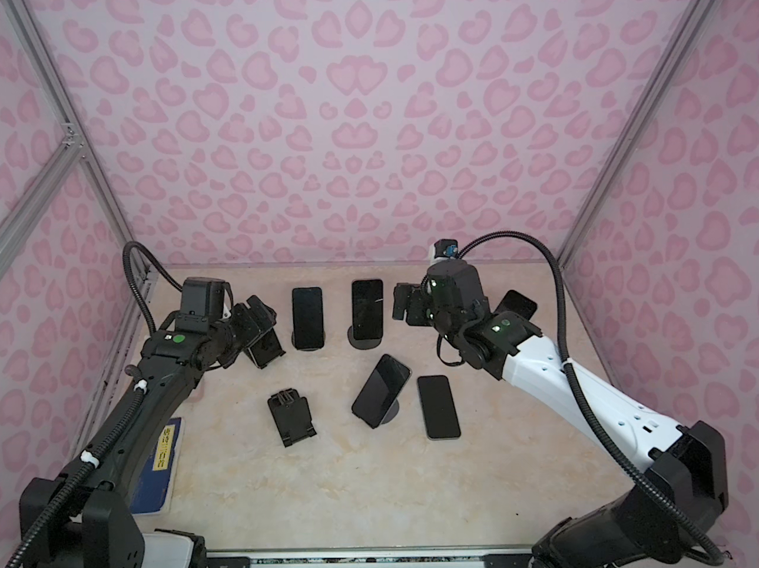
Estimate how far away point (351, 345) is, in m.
1.059
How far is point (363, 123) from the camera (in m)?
0.962
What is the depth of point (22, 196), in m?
0.798
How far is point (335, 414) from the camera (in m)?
0.943
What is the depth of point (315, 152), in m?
1.011
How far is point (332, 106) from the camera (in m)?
0.932
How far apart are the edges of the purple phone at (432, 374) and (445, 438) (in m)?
0.143
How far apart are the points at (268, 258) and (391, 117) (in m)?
0.508
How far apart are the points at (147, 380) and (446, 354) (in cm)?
72.2
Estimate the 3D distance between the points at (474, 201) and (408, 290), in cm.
50.2
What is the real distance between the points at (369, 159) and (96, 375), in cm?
82.3
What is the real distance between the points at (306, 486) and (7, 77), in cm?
91.3
